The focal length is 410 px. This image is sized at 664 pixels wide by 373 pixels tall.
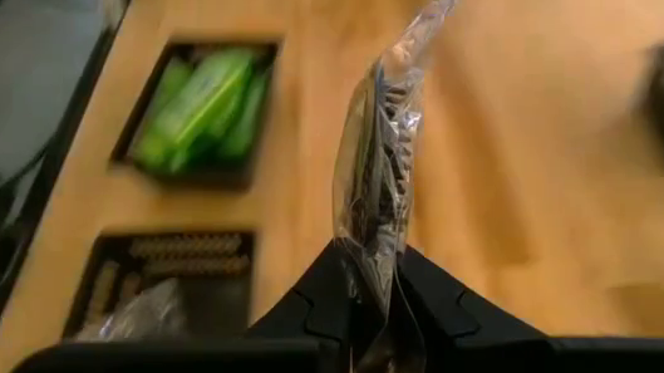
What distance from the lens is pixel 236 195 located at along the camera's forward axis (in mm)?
350

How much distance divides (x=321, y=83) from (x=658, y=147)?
0.306m

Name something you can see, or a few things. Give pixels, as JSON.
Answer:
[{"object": "clear-wrapped packet", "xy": [380, 145]}]

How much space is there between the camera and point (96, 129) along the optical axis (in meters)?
0.406

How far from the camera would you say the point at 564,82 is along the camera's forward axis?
0.395 meters

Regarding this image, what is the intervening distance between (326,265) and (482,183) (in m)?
0.282

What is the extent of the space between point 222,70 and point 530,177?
269mm

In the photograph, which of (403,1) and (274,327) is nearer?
(274,327)

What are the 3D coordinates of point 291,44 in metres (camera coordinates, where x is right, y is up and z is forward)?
(-0.045, 0.159, 0.455)

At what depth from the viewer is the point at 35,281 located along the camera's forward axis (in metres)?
0.319

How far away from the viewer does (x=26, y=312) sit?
0.306m

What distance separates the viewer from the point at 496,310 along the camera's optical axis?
0.219ft

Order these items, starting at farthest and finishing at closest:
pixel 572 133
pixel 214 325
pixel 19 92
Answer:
1. pixel 19 92
2. pixel 572 133
3. pixel 214 325

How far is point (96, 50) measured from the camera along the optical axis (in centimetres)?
47.9

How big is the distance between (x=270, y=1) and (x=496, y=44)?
0.272 meters

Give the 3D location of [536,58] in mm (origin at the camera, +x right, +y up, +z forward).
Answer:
(210, 131, 415)

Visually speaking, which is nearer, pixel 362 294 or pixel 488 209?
pixel 362 294

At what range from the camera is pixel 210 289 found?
298 millimetres
